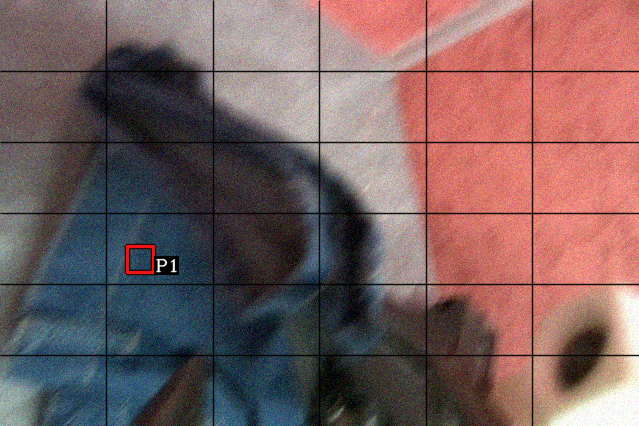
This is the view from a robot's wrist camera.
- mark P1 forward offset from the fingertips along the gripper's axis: 12.3 cm.
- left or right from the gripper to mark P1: Left.
